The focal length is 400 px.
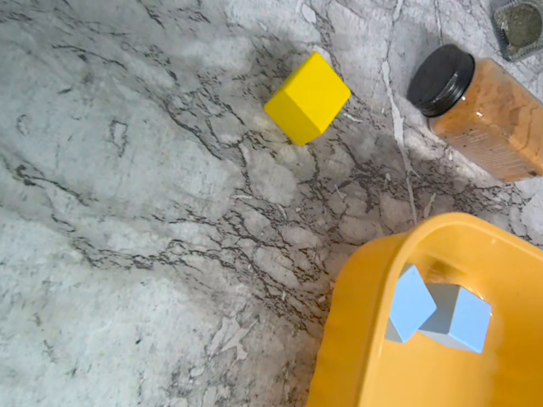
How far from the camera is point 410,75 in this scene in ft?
0.88

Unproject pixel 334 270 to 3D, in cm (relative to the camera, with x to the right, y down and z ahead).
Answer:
(3.8, 3.7, 23.3)

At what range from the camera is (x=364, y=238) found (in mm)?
243

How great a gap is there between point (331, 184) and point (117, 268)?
12.3cm

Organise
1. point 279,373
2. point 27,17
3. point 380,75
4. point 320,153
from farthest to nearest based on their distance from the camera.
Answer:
point 380,75
point 320,153
point 279,373
point 27,17

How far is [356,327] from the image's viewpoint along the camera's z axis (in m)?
0.18

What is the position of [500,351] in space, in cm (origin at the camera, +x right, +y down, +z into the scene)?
(15.9, 9.5, 26.6)

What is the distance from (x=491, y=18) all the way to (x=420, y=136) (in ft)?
0.41

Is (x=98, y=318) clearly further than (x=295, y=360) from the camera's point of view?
No

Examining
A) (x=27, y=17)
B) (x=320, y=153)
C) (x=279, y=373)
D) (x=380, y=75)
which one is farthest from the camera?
(x=380, y=75)

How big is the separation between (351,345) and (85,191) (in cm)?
13.6

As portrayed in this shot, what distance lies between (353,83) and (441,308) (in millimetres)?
139

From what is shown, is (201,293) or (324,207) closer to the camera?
(201,293)

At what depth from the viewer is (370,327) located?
16.7cm

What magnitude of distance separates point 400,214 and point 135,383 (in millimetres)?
176

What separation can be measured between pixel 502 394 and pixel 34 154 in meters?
0.30

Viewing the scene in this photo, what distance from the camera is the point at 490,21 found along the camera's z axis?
0.31 metres

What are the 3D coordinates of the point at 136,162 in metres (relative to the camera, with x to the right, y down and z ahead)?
(-0.063, -0.018, 0.195)

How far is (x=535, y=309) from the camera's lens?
246 millimetres

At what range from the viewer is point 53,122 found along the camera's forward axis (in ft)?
0.60

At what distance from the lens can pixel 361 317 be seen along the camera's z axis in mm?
176

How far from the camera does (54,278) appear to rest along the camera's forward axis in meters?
0.18

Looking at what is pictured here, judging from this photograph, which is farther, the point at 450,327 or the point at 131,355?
the point at 450,327
